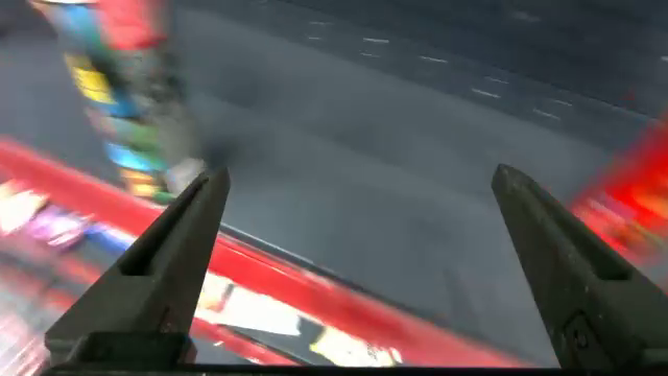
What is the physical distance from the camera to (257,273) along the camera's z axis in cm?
26.6

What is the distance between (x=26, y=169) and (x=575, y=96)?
0.54 meters

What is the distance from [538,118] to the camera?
41.7 centimetres

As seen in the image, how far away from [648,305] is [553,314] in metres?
0.02

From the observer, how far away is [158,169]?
237mm

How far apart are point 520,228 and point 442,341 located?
0.567 ft

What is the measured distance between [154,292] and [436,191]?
294 mm

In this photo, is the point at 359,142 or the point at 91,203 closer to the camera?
the point at 91,203

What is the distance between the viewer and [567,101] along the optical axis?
0.39 metres

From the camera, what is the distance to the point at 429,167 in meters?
0.35

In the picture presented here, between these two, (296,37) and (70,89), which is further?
(296,37)

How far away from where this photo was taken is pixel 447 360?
0.25 meters

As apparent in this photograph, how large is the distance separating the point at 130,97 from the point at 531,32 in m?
0.38

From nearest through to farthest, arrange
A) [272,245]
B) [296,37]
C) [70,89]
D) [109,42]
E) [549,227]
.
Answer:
[549,227] < [109,42] < [272,245] < [70,89] < [296,37]

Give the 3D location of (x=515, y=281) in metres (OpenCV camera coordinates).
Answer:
(0.150, 0.077, 0.285)

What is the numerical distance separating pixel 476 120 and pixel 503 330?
0.801ft

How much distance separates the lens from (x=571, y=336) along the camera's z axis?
0.08m

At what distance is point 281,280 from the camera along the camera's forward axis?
0.864ft

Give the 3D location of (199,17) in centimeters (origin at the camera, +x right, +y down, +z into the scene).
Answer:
(-18.4, -23.4, 47.1)

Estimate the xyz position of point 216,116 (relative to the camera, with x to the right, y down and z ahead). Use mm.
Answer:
(-120, -74, 354)

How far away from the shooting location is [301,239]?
0.915 ft

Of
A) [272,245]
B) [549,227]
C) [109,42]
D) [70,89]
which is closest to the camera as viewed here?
[549,227]
